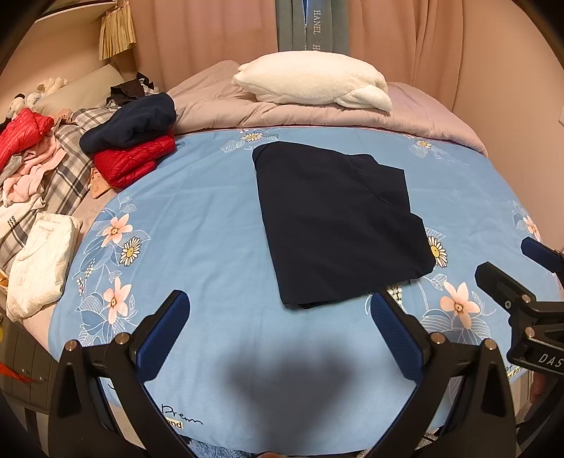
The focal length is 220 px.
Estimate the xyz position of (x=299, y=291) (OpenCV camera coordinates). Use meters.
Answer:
(0.019, 0.064, 0.228)

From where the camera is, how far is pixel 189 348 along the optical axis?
209 millimetres

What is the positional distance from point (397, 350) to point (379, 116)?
660 millimetres

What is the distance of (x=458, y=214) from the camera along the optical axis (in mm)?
344

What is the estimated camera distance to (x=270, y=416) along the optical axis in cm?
16.1

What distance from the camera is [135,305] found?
0.805 feet

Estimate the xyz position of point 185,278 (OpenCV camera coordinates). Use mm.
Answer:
(-133, 64, 275)

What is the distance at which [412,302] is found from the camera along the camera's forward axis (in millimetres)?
237

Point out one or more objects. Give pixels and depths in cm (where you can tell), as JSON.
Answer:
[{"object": "bed", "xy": [219, 197], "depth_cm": 38.7}, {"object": "mauve quilt", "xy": [317, 113], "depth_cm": 54.9}, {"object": "white pillow", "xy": [310, 79], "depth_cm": 48.7}, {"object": "dark navy garment", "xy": [335, 226]}]

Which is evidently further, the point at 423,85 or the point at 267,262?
the point at 423,85

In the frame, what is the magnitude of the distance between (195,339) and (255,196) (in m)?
0.263

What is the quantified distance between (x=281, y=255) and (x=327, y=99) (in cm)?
49.6

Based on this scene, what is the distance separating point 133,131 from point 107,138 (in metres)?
0.083

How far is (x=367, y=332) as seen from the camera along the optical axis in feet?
0.723

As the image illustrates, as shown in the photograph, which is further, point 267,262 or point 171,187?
point 171,187

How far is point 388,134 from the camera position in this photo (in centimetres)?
56.9

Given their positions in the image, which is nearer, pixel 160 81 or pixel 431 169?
pixel 431 169

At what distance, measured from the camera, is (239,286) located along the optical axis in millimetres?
267
